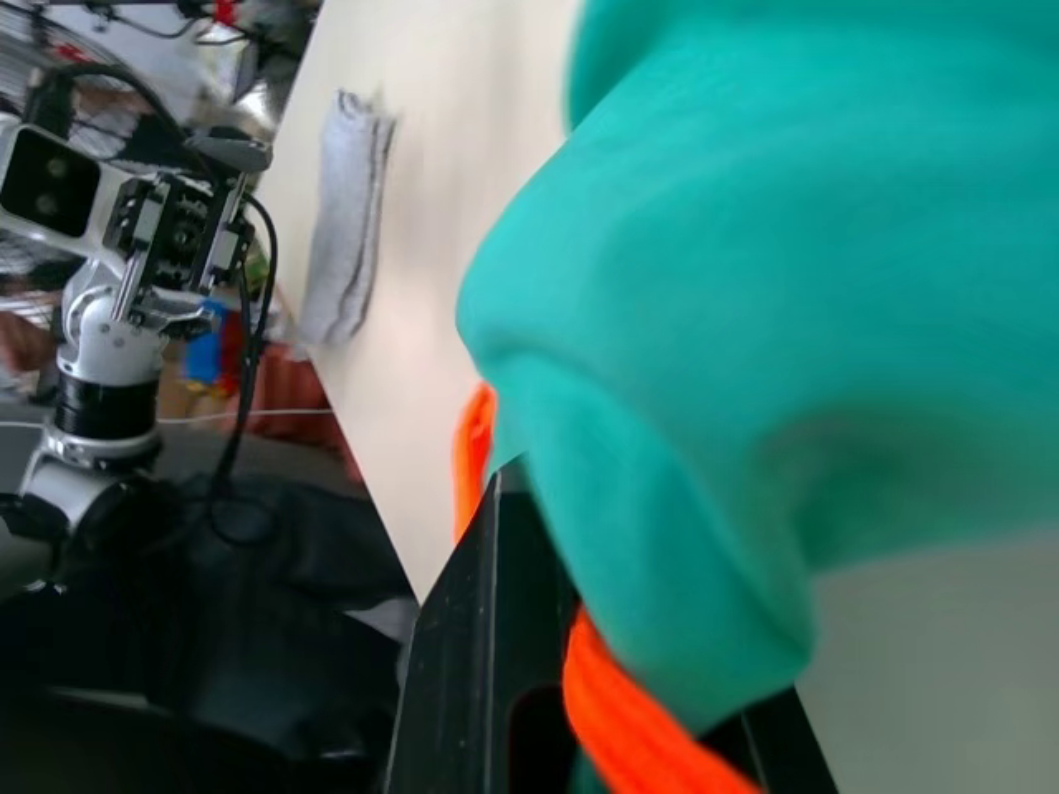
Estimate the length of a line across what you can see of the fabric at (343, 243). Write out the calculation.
Physical size ≈ 19.2 cm
Endpoints: (331, 344), (362, 99)
Apparent size = sqrt((362 - 331)^2 + (344 - 99)^2) = 247 px
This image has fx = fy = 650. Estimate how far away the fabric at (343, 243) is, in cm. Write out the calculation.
Depth = focal length * physical size / apparent size = 650 * 19.2 / 247 = 50.5 cm
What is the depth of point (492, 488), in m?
0.067
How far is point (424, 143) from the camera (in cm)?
40.7
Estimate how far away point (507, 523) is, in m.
0.065
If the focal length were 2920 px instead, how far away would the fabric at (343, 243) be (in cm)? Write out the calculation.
Depth = focal length * physical size / apparent size = 2920 * 19.2 / 247 = 227.0 cm
